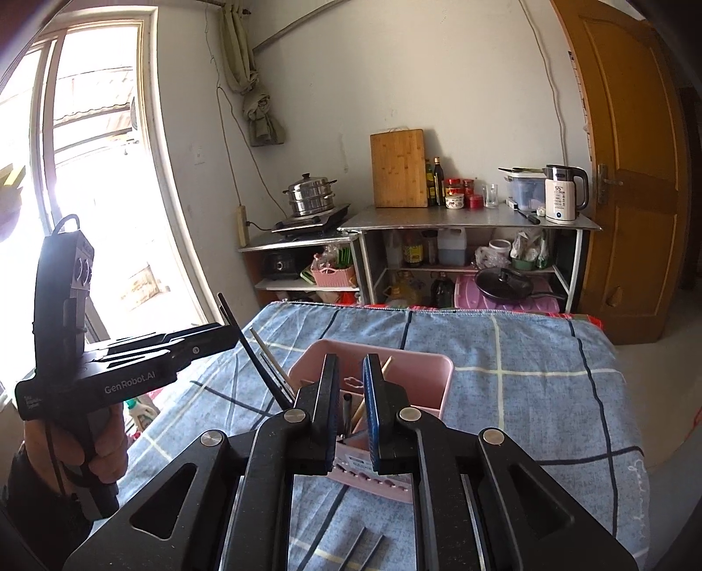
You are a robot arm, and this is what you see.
**Question:** I'm wondering how far point [377, 423] is from point [443, 184]. Measure in feet.
**Answer:** ~4.8 feet

**Question:** Need to know if point [326, 190] is further from the camera than point [430, 370].
**Answer:** yep

**Question:** Tell me which of point [399, 189] and point [377, 423] is more distant from the lens.
**Answer:** point [399, 189]

